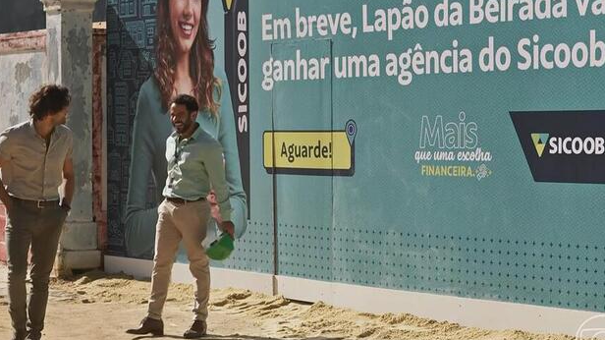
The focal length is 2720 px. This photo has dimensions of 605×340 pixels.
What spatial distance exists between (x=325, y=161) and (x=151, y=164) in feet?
14.1

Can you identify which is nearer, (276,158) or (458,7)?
(458,7)

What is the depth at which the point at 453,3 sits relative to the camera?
2116 cm

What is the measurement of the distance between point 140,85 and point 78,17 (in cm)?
145

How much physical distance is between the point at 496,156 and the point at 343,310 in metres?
3.18

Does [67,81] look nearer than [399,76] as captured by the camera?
No

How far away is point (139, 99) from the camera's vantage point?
2804 cm

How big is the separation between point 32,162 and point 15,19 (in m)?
28.3

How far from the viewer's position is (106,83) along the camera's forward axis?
2915 cm

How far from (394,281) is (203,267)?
2.10 m

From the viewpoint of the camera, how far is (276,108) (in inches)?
972

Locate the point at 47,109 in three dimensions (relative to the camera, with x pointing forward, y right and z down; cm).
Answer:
(1889, -177, -42)

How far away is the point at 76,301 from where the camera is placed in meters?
25.8

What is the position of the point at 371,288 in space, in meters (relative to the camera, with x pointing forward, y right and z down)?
(22.78, 0.58, 0.99)

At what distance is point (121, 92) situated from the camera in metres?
28.6

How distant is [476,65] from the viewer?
68.3 ft

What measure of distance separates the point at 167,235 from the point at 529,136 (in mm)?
2945

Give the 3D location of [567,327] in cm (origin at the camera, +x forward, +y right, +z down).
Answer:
(1955, 190, 113)

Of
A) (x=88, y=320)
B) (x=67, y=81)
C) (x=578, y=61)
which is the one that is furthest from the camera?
(x=67, y=81)

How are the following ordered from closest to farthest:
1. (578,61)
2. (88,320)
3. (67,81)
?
(578,61) < (88,320) < (67,81)

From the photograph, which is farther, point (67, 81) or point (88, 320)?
point (67, 81)

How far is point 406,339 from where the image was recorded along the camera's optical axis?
68.2 feet

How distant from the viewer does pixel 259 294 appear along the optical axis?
25.0 meters
